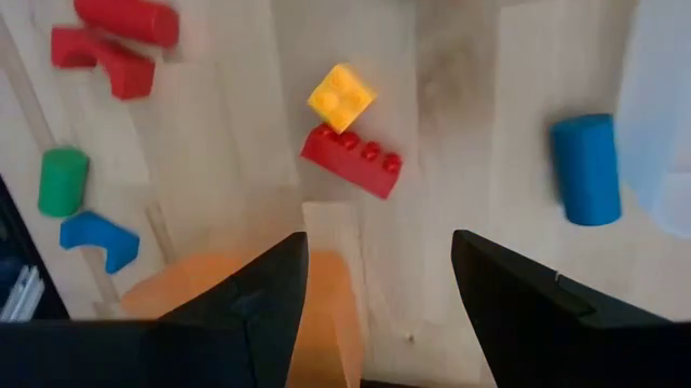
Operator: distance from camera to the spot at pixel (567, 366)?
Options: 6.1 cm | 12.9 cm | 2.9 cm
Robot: 6.1 cm
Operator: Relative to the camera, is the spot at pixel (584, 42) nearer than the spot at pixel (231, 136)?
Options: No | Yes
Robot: Yes
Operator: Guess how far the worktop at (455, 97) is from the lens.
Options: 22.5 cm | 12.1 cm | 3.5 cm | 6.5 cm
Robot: 22.5 cm
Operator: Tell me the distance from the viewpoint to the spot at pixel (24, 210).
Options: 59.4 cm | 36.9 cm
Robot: 36.9 cm
